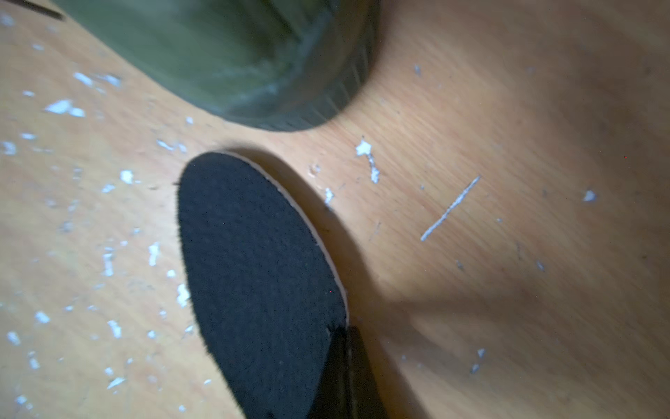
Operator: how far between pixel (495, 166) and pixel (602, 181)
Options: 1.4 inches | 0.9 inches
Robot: 1.4 inches
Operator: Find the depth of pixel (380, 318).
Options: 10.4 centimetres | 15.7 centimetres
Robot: 10.4 centimetres
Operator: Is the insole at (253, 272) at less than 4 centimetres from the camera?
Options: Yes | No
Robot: No
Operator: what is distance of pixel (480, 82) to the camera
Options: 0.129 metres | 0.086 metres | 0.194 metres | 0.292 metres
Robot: 0.086 metres
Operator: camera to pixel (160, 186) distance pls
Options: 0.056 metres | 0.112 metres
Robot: 0.112 metres
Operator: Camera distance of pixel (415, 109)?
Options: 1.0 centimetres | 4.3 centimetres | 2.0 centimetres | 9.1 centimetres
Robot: 9.1 centimetres
